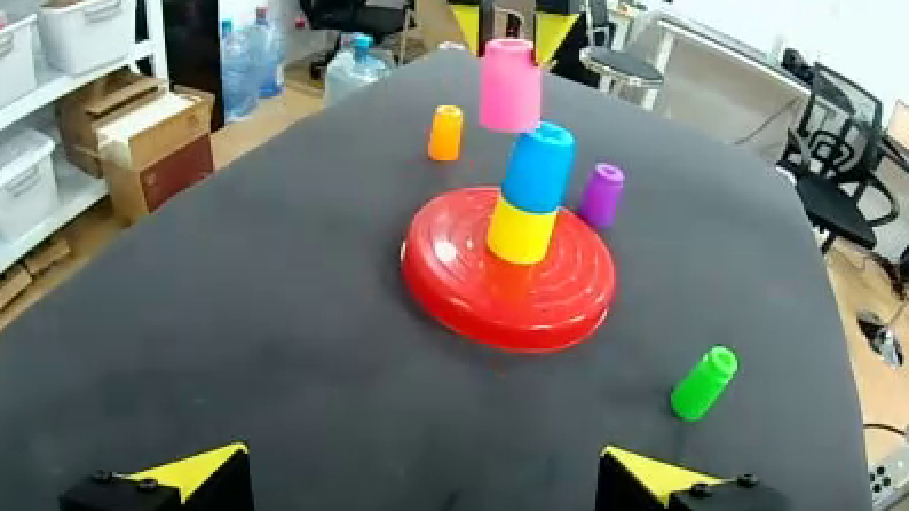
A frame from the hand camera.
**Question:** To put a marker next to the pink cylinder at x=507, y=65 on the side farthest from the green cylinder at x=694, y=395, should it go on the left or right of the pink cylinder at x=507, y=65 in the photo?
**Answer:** left

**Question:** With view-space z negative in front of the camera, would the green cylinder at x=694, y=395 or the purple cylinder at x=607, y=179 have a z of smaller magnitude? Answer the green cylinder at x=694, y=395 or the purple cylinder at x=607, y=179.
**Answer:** the green cylinder

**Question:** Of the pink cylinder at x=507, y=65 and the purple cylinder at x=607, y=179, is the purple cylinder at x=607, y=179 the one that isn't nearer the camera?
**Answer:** yes

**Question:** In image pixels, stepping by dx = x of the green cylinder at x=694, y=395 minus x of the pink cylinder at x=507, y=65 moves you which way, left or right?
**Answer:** right

